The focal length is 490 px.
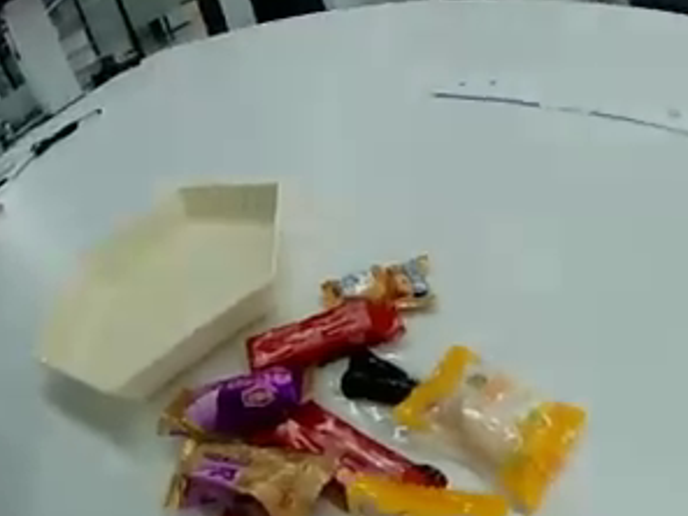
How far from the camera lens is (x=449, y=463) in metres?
0.19

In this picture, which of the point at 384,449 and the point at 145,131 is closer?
the point at 384,449

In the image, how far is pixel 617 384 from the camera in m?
0.20

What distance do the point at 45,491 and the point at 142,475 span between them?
0.08 m

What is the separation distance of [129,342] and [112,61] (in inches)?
257.31

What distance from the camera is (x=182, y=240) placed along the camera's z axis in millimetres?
403

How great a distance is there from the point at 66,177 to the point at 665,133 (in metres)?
0.86

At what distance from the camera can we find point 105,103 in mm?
1241

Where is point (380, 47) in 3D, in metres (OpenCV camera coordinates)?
(0.051, -0.353, 0.761)

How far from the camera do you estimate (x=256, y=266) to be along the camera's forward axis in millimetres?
338

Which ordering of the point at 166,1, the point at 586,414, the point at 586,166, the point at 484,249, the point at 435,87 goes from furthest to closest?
the point at 166,1
the point at 435,87
the point at 586,166
the point at 484,249
the point at 586,414

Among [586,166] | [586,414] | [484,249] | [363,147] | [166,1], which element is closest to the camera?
[586,414]

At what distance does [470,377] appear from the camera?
205mm

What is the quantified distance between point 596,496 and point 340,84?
59.7 centimetres

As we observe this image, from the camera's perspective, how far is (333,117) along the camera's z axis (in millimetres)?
544

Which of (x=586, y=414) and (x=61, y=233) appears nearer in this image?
(x=586, y=414)

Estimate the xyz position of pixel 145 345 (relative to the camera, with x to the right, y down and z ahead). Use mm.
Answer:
(-136, 54, 310)

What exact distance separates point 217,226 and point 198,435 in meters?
0.21

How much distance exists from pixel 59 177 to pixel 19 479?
0.67 meters

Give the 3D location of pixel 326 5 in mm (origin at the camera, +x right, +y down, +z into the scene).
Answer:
(-145, -1564, 2734)

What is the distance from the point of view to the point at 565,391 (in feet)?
0.66

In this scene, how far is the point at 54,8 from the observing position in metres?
4.83

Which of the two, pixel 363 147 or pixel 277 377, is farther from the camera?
pixel 363 147
